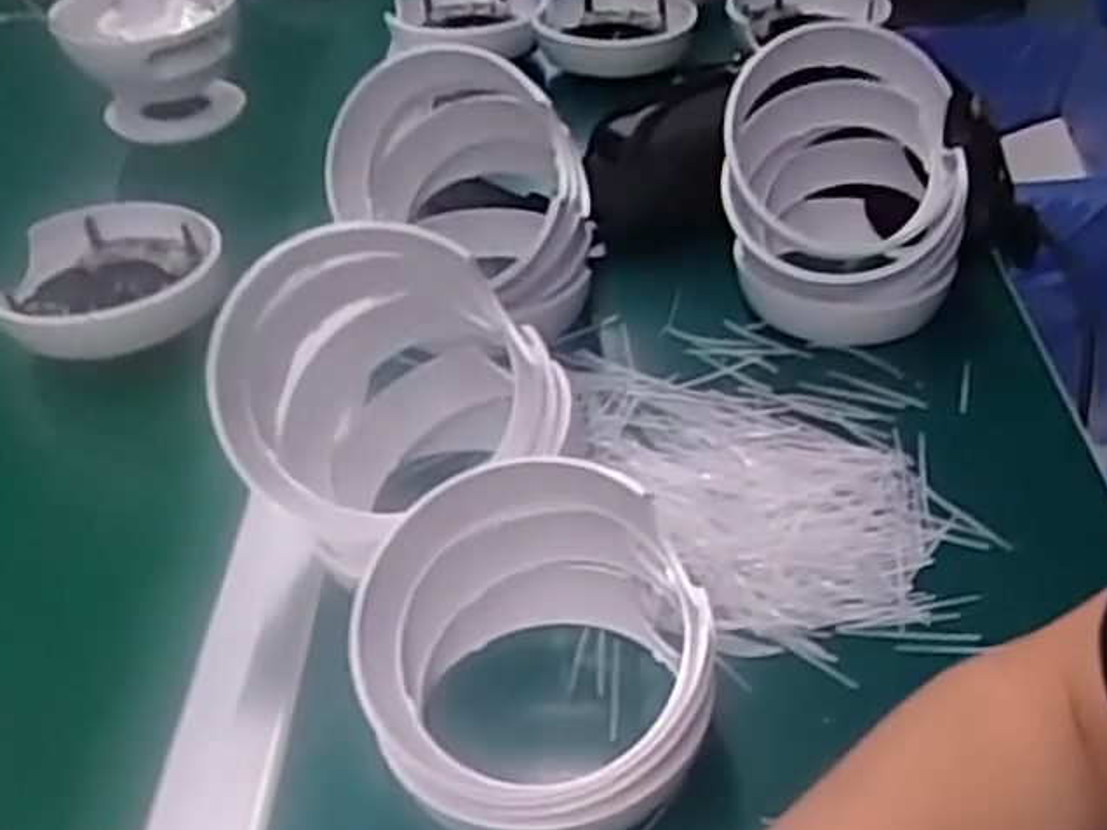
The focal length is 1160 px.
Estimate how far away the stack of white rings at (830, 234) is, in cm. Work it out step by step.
Opposite edges: (844, 22), (844, 348)
Real size ~ 17.1 cm
Size in pixels = 348 - 22 = 326 px
Distance = focal length * real size / size in pixels = 1160 * 17.1 / 326 = 60.8 cm
